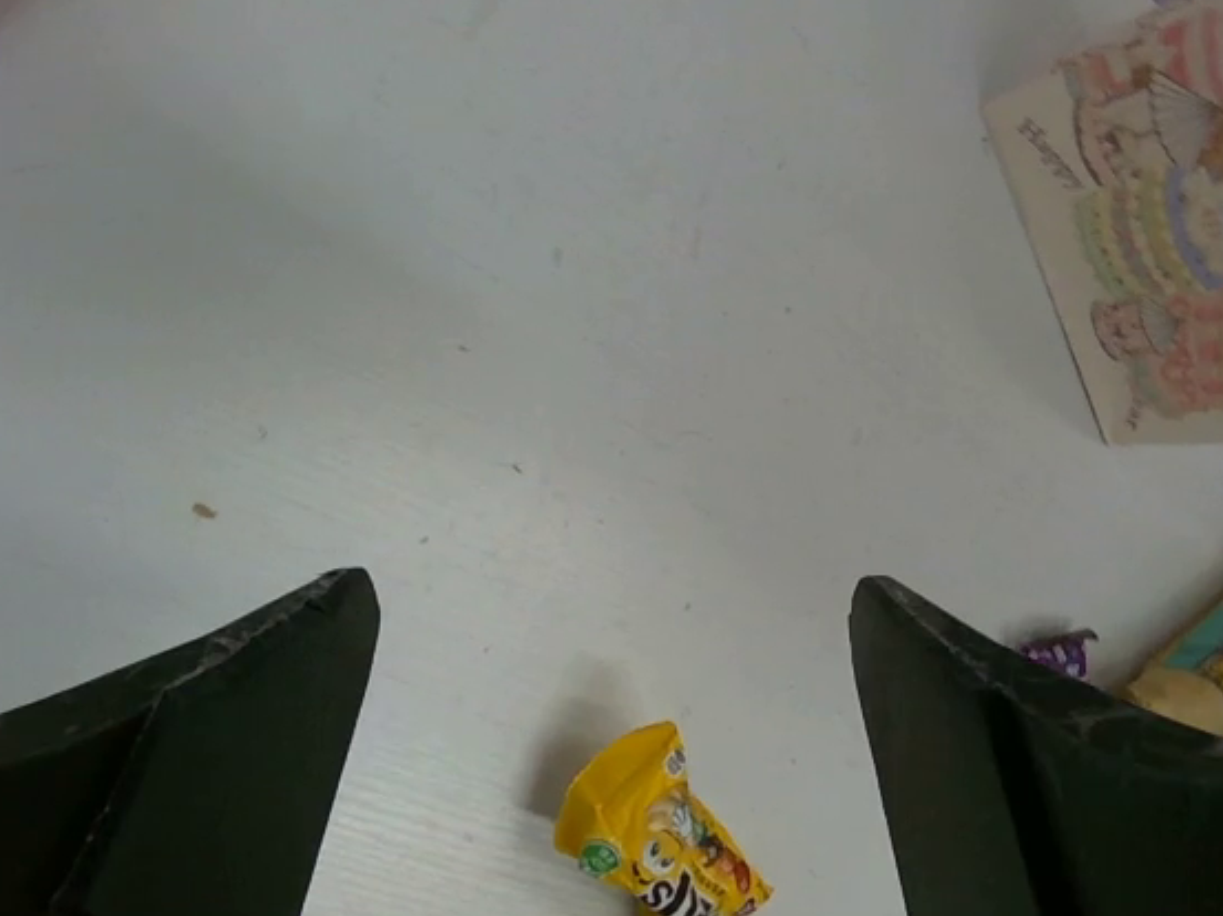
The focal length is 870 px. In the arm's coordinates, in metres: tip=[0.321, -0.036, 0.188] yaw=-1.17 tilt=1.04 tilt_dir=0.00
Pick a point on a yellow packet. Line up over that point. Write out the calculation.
Yellow packet: at (635, 828)
Where the gripper would land: (358, 559)
Gap right in the picture ≈ 0.083 m
Gap up in the picture ≈ -0.093 m
Picture right, in the arm's axes = (cos(yaw), sin(yaw)) = (cos(-1.17), sin(-1.17)) = (0.390, -0.921)
Picture up, in the arm's axes = (-sin(yaw), cos(yaw)) = (0.921, 0.390)
Move = gap right * picture right + gap up * picture up = 0.083 * (0.390, -0.921) + (-0.093) * (0.921, 0.390) = (-0.053, -0.113) m
Target = tip + move = (0.321, -0.036) + (-0.053, -0.113) = (0.268, -0.149) m
Length of the move = sqrt((-0.053)^2 + (-0.113)^2) = 0.125 m
Lined up already (within 0.02 m)? 0.125 >= 0.02, so no
